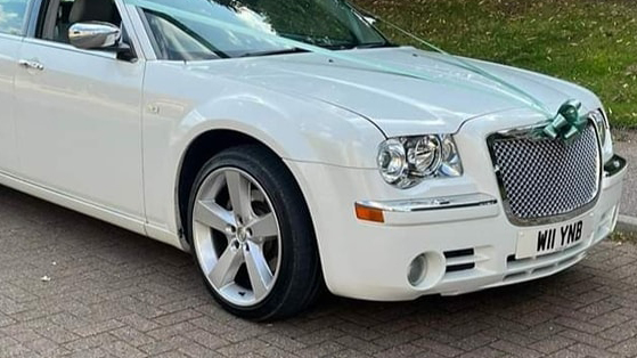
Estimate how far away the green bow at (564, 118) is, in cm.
408.6
